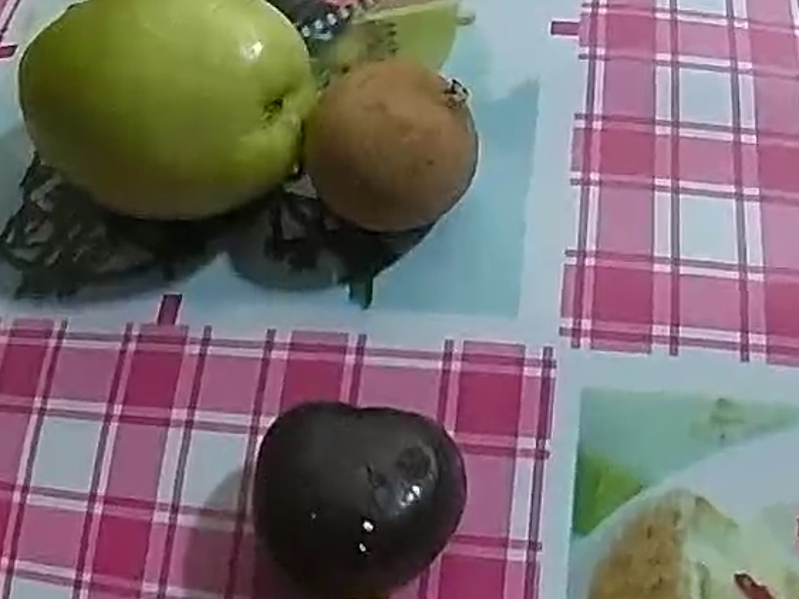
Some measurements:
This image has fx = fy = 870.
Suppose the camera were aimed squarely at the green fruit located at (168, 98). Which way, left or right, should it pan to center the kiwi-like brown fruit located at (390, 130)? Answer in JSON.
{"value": "right"}
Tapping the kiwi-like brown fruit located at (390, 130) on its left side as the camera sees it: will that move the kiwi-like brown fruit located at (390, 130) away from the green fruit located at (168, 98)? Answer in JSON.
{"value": "yes"}
